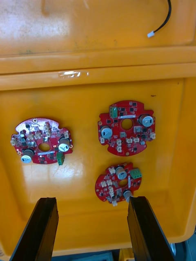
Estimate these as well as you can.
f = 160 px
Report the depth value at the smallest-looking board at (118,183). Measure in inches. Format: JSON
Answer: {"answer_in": 11.6}
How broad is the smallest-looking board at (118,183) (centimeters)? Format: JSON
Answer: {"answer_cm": 9.1}
